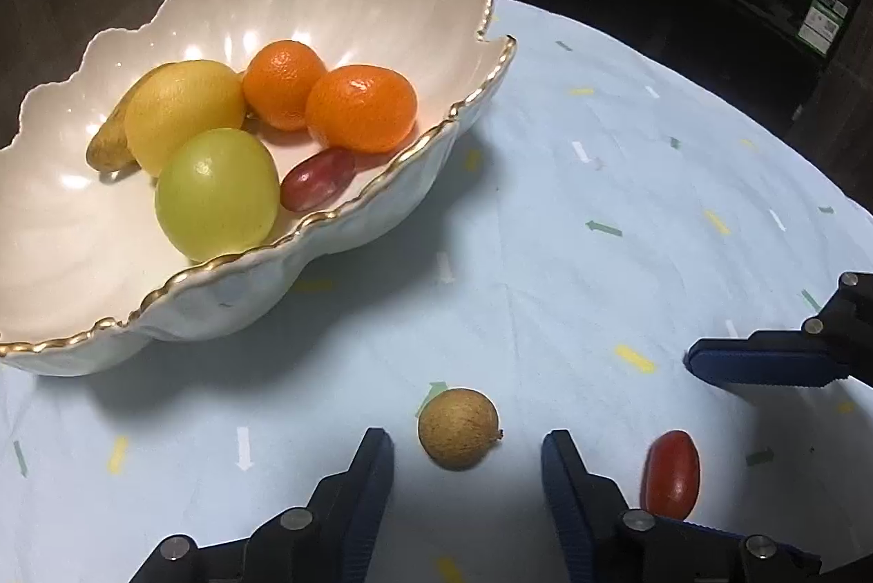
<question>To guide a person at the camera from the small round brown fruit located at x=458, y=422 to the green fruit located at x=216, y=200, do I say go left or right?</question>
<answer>left</answer>
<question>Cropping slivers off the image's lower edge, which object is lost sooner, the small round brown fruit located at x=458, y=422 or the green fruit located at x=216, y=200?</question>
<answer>the small round brown fruit</answer>
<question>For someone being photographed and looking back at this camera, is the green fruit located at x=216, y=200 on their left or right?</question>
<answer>right</answer>
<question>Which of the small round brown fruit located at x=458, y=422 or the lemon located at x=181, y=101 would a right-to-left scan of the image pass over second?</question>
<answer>the lemon</answer>
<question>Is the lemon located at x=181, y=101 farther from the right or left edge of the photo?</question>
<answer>right</answer>
